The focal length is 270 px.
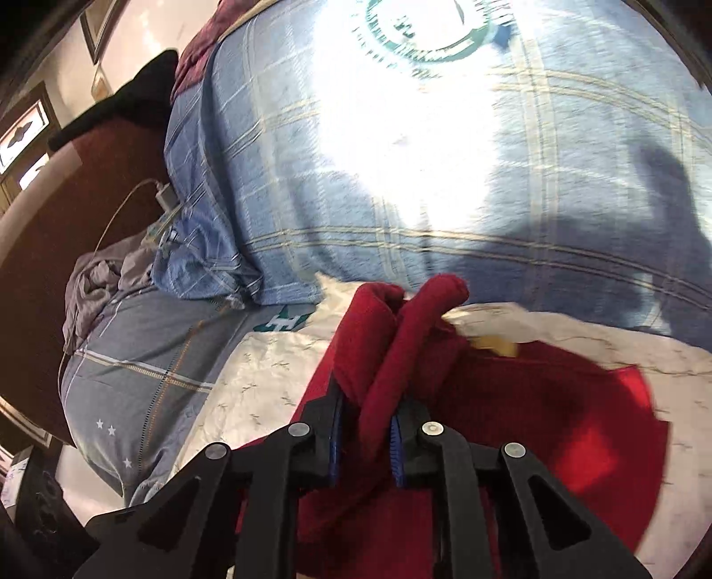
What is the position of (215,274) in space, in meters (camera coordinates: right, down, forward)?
(-0.220, -0.043, 0.375)

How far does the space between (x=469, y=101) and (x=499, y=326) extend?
0.194 m

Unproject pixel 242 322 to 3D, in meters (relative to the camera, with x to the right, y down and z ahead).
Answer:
(-0.176, 0.031, 0.384)

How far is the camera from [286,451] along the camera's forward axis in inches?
2.57

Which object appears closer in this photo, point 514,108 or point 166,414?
point 514,108

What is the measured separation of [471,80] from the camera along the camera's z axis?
0.505 ft

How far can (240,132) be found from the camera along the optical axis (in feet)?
0.927

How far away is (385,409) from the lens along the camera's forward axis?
0.286 feet

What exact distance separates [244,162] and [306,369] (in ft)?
0.891

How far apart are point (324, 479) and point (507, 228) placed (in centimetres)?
22.2

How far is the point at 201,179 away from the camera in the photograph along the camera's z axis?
32.4cm

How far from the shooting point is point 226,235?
35.5 cm

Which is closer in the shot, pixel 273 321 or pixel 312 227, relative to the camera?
pixel 312 227

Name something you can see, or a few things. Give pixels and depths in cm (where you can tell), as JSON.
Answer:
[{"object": "blue plaid pillow", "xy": [401, 201], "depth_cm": 23.6}, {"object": "dark headboard", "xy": [67, 201]}, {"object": "grey-blue bedsheet", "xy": [147, 356], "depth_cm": 30.5}, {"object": "cream cloth", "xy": [267, 370], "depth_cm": 27.7}, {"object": "crumpled grey garment", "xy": [98, 276]}, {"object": "tan label", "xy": [494, 345], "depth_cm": 20.5}]

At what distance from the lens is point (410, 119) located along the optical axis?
0.642 ft

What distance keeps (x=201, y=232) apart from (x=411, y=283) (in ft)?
1.075

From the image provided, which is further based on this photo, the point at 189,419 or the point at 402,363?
the point at 189,419

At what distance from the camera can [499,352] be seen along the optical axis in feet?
0.654
